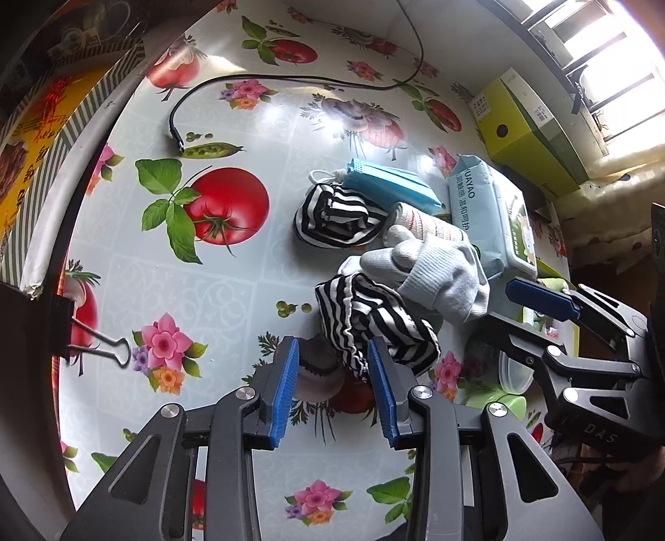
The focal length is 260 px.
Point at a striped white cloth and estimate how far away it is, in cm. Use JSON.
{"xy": [361, 308], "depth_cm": 14.9}
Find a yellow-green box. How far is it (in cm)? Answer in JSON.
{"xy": [523, 136], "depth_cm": 26.0}
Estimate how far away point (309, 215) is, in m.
0.18
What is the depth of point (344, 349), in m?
0.15
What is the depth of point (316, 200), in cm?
17.9
